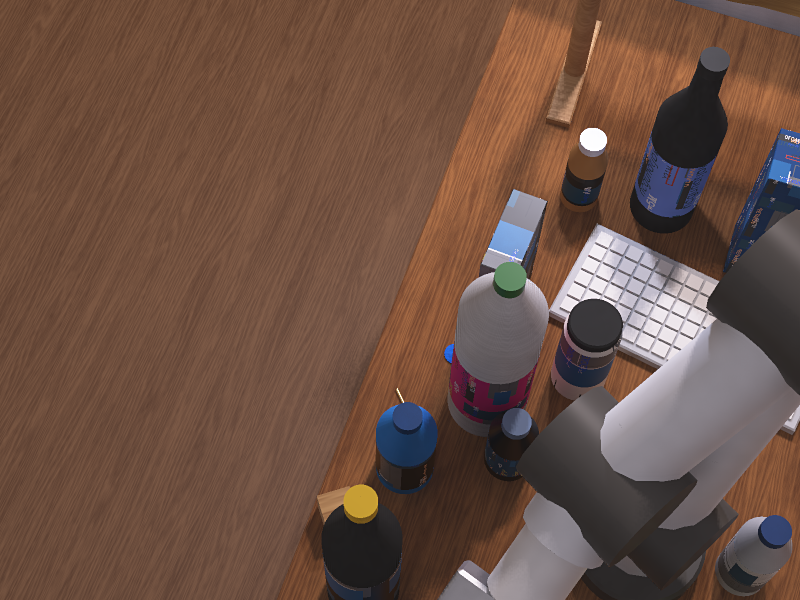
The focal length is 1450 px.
Question: For this photo, is the point at (x=556, y=450) or the point at (x=644, y=306) closer to the camera?
a: the point at (x=644, y=306)
b: the point at (x=556, y=450)
Answer: b

Question: what is distance of the point at (x=637, y=210) to the camera
a: 1.70 meters
b: 2.56 meters
Answer: a

Question: Which one is less deep in the scene, the point at (x=741, y=313) or the bottle near (x=754, y=555)?
a: the point at (x=741, y=313)
b: the bottle near (x=754, y=555)
Answer: a

Question: Please estimate how far the bottle near (x=754, y=555) lies from the jar near (x=586, y=348).
a: 0.26 meters
b: 0.12 meters
c: 0.18 meters
Answer: a

Question: how far away is the jar near (x=586, y=348) from the camera in this shot
a: 2.83 meters
b: 0.41 meters
c: 1.49 meters
d: 0.78 meters
Answer: c

Question: Compute the depth of the point at (x=475, y=418) in camera coordinates.
a: 5.42 meters
b: 2.90 meters
c: 10.11 meters
d: 1.56 meters
Answer: d

Question: What's the distance from my viewpoint to the point at (x=661, y=140)?
a: 2.27 meters
b: 0.74 meters
c: 1.56 meters
d: 1.07 meters
Answer: c

